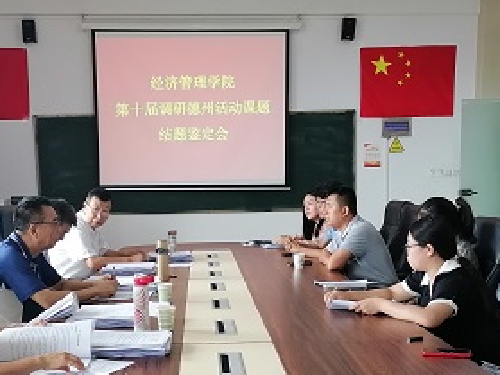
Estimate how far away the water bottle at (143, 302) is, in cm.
314.2
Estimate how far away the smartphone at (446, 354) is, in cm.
286.0
